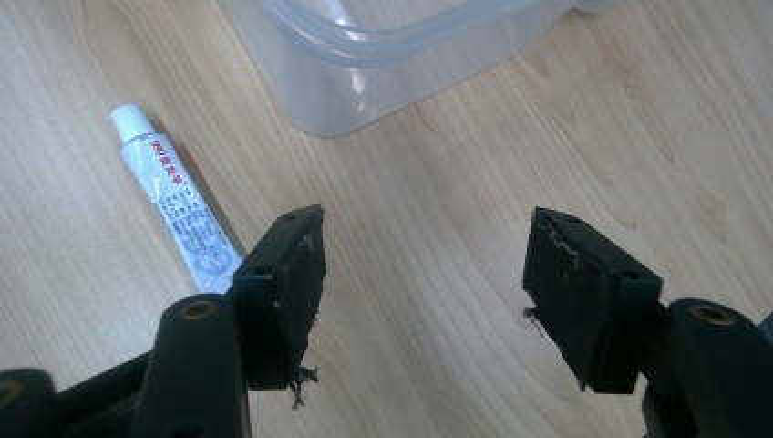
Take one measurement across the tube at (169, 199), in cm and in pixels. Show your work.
Real size ≈ 2.0 cm
Opposite edges: (155, 208), (194, 185)
Size in the image = √((194 - 155)² + (208 - 185)²) = 45 px
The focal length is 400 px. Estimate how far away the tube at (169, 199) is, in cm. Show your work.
Distance = focal length × real size / size in the image = 400 × 2.0 / 45 = 17.8 cm
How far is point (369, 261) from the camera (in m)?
0.216
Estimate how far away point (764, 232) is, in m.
0.294
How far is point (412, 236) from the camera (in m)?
0.224
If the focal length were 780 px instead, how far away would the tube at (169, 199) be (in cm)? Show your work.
Distance = focal length × real size / size in the image = 780 × 2.0 / 45 = 34.7 cm
